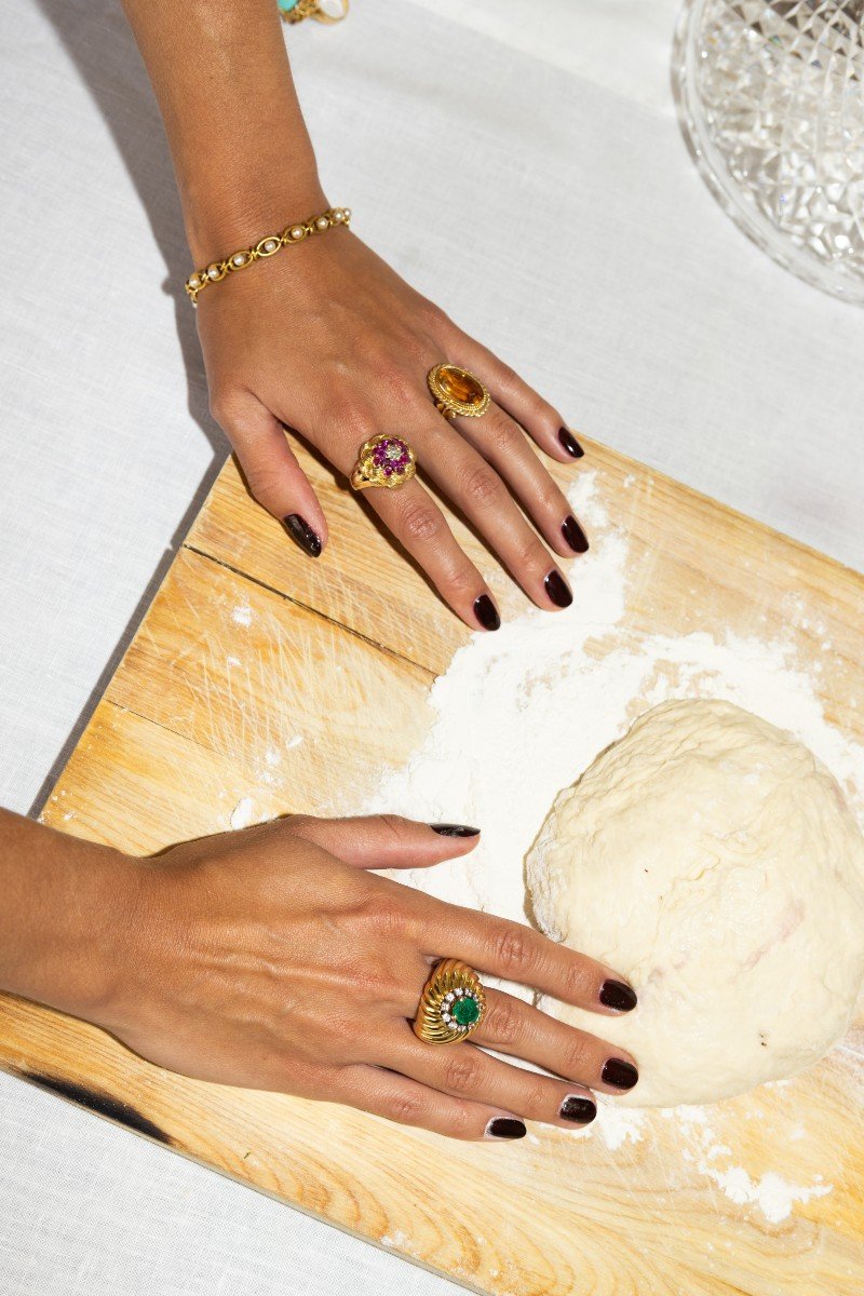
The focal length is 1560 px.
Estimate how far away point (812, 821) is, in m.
0.504
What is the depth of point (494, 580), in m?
0.549
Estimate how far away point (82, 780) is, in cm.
51.0
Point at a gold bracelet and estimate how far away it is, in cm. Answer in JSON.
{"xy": [265, 248], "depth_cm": 53.0}
